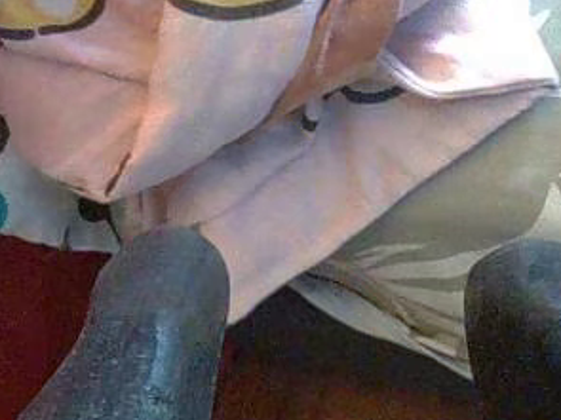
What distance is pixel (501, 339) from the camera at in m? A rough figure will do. 0.09 metres, roughly.
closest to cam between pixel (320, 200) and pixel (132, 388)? Going with pixel (132, 388).
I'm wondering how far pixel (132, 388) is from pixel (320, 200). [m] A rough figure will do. Around 0.23 metres, point to point.
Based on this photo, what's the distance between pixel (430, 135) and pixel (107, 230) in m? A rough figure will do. 0.16 metres
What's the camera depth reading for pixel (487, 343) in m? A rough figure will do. It's roughly 0.09 metres from the lens.
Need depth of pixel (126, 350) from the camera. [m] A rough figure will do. Maybe 0.07 metres.
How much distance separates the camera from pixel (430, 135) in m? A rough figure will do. Somewhere near 0.28 metres.
